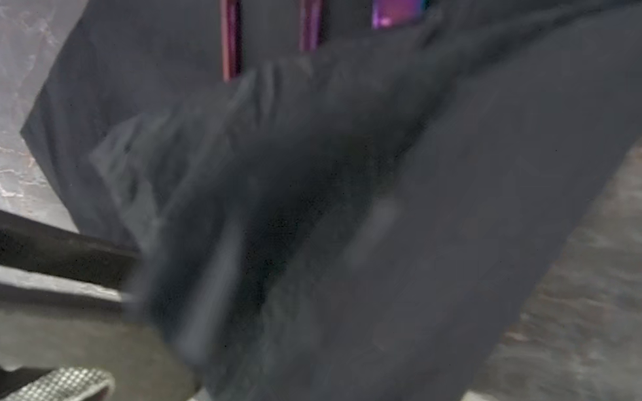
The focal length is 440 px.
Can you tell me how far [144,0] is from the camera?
0.448 feet

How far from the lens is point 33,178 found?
0.191m

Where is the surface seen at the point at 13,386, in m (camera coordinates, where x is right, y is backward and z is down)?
(-0.079, -0.113, 0.045)

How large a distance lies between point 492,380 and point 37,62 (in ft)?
0.611

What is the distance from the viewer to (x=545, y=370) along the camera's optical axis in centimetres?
10.0

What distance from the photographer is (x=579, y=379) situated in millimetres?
96

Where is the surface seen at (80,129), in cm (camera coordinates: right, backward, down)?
(-8.4, -16.1, -2.3)

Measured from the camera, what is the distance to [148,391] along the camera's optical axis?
8.0cm

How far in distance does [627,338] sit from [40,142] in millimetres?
197

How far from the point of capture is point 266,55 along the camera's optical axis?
0.390 feet

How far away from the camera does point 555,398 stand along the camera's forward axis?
10.0 centimetres

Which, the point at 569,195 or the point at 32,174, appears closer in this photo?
the point at 569,195

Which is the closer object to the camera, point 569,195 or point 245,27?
point 569,195

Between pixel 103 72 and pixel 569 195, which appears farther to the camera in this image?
pixel 103 72

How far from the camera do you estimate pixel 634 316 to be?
0.290 ft

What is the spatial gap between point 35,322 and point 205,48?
83 millimetres
